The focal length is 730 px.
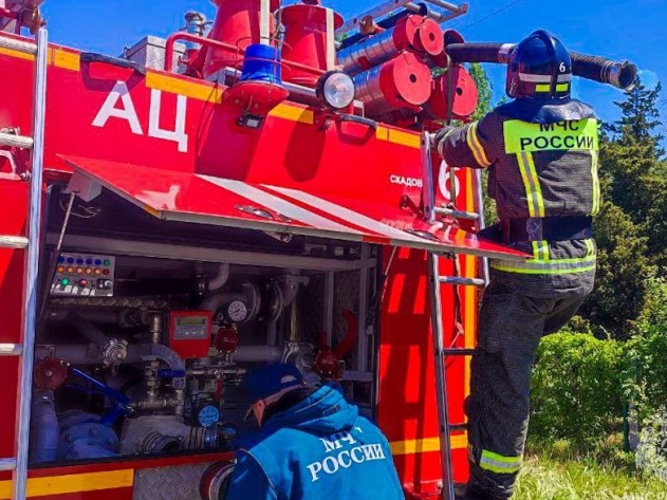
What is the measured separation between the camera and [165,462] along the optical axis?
326 cm

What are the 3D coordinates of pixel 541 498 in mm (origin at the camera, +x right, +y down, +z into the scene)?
(1709, 2037, 6028)

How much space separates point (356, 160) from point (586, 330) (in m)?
13.9

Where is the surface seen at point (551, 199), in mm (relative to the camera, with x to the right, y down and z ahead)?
(1114, -260, 3735)

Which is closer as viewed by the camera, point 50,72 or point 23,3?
point 50,72

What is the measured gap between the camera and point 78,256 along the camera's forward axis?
11.7 ft

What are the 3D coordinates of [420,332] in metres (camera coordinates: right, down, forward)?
(0.50, 0.48, 4.27)

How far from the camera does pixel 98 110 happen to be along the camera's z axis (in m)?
3.29

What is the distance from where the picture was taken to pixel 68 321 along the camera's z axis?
14.3 feet

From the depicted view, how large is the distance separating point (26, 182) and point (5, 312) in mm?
530

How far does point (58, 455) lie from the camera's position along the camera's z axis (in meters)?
3.41

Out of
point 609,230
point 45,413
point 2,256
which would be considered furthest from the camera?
point 609,230

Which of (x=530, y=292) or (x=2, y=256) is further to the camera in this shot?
(x=530, y=292)

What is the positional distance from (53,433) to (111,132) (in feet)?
4.59

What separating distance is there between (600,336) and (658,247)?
11.1 feet

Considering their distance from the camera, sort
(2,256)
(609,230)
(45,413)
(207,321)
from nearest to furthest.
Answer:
(2,256), (45,413), (207,321), (609,230)

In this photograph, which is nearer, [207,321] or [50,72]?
[50,72]

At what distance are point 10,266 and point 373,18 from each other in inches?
126

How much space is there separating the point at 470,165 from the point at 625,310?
1490 centimetres

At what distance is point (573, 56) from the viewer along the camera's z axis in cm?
412

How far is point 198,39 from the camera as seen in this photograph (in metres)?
3.84

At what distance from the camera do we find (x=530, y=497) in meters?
6.11

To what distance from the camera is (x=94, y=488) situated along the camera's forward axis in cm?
305
